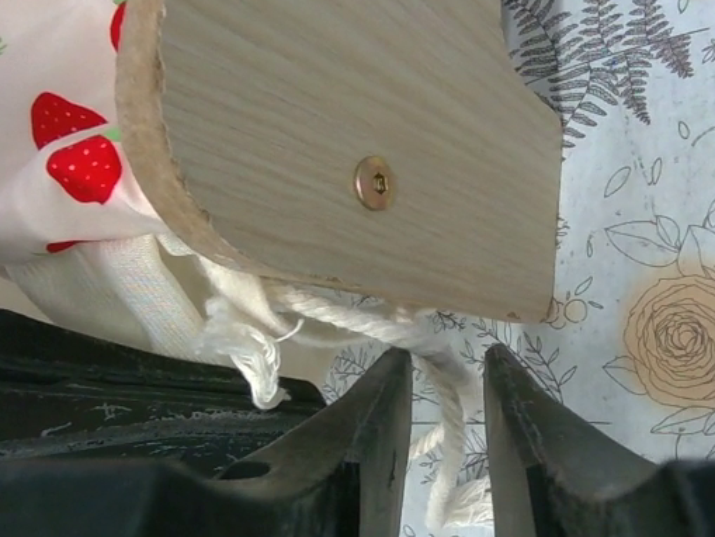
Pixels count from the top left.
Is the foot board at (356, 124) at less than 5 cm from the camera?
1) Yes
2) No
2)
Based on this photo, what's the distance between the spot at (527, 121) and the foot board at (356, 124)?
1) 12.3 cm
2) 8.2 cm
2)
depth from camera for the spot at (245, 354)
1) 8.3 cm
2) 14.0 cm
2)
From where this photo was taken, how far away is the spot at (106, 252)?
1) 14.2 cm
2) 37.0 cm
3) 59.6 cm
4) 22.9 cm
1)
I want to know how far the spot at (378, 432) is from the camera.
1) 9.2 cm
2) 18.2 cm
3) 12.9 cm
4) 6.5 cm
1)
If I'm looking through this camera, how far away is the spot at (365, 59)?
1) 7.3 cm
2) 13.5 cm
2)
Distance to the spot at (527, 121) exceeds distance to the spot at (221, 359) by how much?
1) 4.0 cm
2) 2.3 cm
1)
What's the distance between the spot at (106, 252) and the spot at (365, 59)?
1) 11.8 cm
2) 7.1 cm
2)
